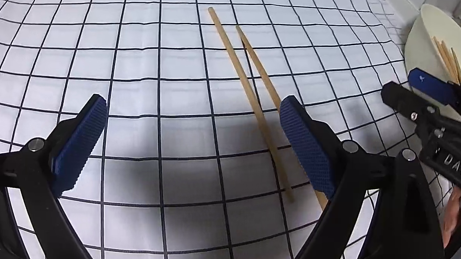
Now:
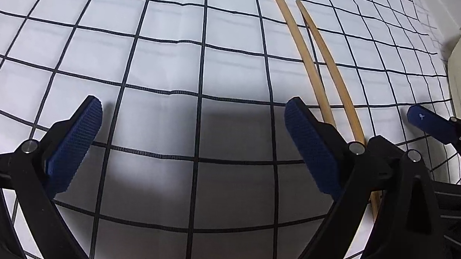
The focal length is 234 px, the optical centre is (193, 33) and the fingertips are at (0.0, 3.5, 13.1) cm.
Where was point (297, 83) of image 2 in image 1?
[234, 96]
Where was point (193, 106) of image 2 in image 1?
[155, 124]
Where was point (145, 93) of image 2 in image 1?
[122, 119]
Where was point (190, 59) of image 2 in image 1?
[150, 91]
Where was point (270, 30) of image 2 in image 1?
[212, 57]
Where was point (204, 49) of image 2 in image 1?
[160, 83]
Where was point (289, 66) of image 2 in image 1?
[228, 84]
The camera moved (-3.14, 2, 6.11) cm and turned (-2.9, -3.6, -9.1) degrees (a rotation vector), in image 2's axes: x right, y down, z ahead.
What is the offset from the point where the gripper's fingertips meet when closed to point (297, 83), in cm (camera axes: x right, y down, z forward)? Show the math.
Same point in image 1: (234, 96)
Lens distortion: too large to triangulate
Depth by eye ≈ 15.4 cm
Right of the camera ≈ 7.4 cm
Down from the camera ≈ 3.6 cm
From the fingertips = (right, down, depth) - fingertips = (7.4, 3.6, 15.4) - (0.0, 3.5, 13.1) = (7.4, 0.1, 2.3) cm
Would the fingertips close on that exact spot? no
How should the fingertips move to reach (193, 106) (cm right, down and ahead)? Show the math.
Same point in image 1: (155, 124)
Lens distortion: too large to triangulate
Depth by eye ≈ 13.2 cm
Right of the camera = (x - centre x) × depth / focal length = (193 - 193) × 13.2 / 234 = 0.0 cm
Down from the camera = (y - centre y) × depth / focal length = (106 - 33) × 13.2 / 234 = 4.1 cm
From the fingertips = (right, down, depth) - fingertips = (0.0, 4.1, 13.2) - (0.0, 3.5, 13.1) = (0.0, 0.6, 0.1) cm
Would the fingertips close on that exact spot? yes
